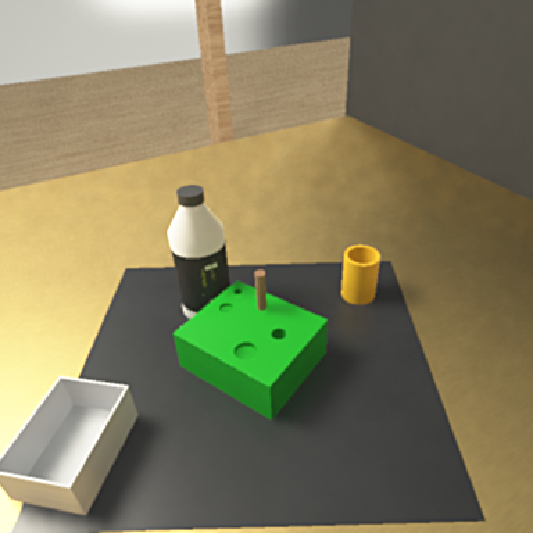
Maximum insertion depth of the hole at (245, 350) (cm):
0.6
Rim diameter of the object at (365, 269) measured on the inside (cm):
3.7
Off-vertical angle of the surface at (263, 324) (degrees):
90
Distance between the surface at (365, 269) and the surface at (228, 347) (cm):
20.2
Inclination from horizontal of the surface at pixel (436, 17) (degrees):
90
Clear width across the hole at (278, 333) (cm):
1.7
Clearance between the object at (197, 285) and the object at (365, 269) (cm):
14.9
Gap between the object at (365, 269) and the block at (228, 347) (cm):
9.5
